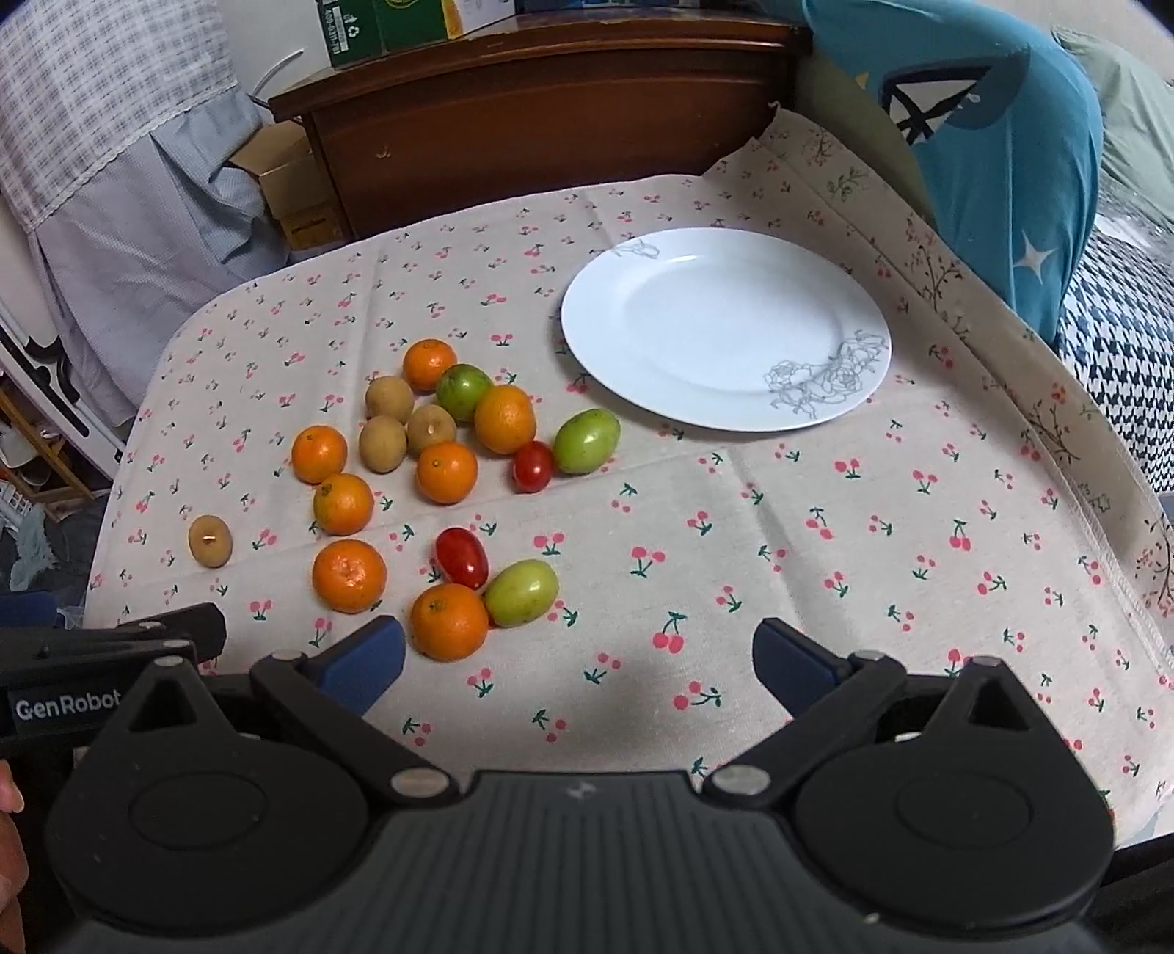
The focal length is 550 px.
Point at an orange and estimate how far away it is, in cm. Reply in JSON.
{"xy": [450, 622], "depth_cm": 20.2}
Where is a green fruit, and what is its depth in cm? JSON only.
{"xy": [522, 591], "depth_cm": 21.2}
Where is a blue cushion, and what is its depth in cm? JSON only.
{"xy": [976, 133], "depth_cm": 18.3}
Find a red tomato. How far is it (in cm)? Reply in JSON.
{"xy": [463, 558], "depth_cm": 22.8}
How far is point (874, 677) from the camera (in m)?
0.077
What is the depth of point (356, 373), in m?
0.333
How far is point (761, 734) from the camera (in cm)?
18.2
